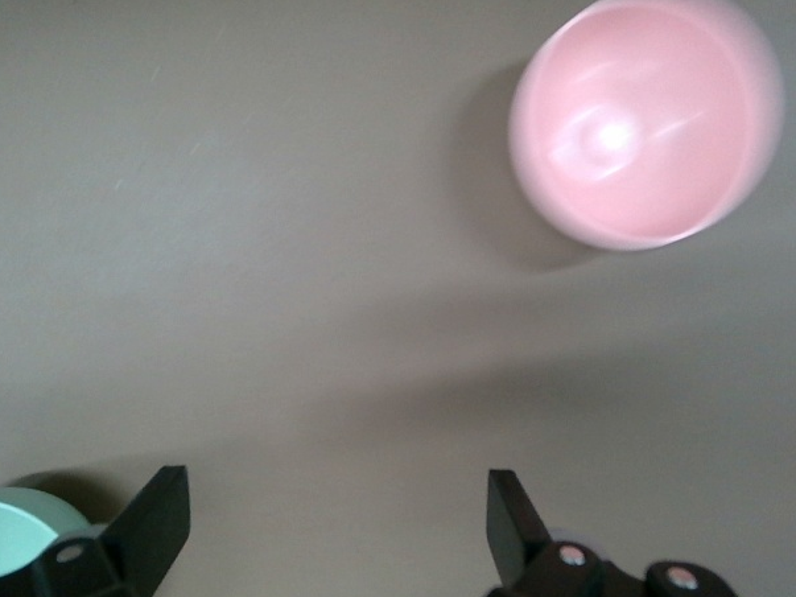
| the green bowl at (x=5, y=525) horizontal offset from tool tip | Left: 24.1 cm. |
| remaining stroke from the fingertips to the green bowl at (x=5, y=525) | 17.1 cm. |
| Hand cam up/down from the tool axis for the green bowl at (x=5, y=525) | Down. |
